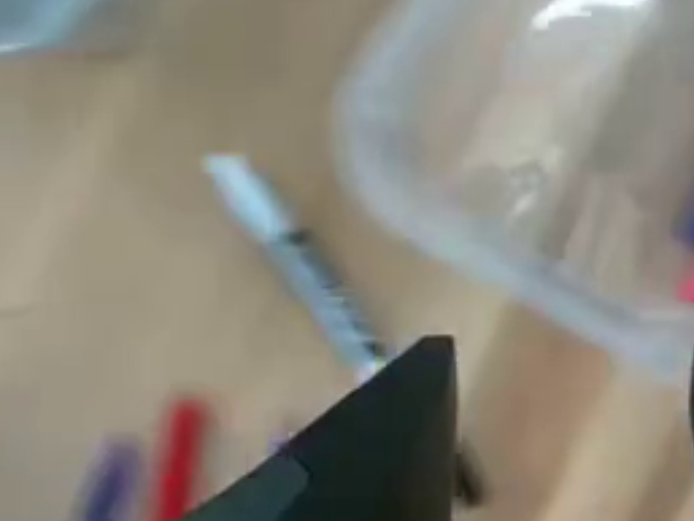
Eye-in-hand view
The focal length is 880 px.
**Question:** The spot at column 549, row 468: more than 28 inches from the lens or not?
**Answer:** no

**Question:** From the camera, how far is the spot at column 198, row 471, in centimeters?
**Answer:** approximately 29.0 centimeters

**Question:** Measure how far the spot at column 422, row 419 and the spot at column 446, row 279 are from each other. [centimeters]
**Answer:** approximately 20.3 centimeters

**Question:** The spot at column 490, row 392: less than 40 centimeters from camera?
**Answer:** yes

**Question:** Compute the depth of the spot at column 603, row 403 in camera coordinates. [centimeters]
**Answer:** approximately 28.4 centimeters

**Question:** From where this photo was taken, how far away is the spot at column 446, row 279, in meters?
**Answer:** approximately 0.282 meters

